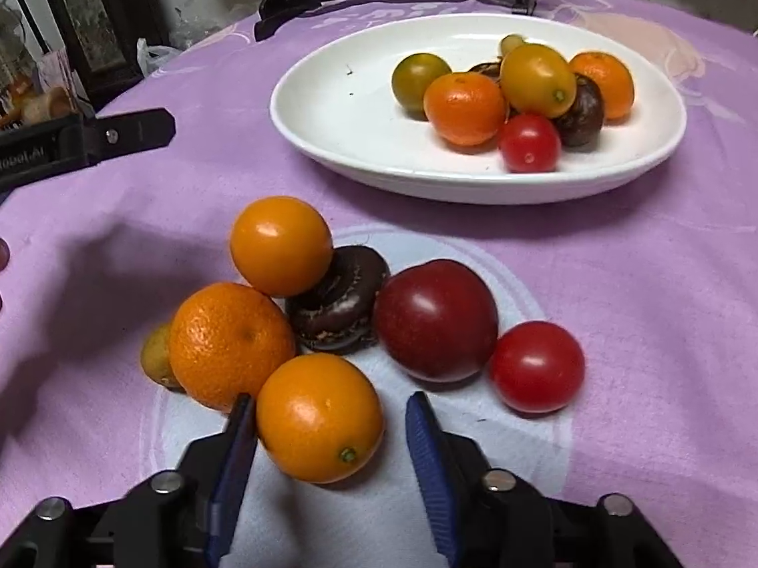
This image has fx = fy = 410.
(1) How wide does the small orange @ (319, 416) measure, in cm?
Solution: I'd say 3 centimeters.
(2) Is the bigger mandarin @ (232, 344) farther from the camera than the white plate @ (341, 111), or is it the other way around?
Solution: That's the white plate.
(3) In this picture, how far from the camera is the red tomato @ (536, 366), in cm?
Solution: Maybe 11 centimeters.
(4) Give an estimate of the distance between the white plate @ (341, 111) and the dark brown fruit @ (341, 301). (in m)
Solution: Around 0.17 meters, point to point.
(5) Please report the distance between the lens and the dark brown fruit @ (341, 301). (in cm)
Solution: 14 centimeters from the camera.
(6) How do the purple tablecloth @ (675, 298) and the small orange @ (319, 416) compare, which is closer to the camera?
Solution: The small orange, it seems.
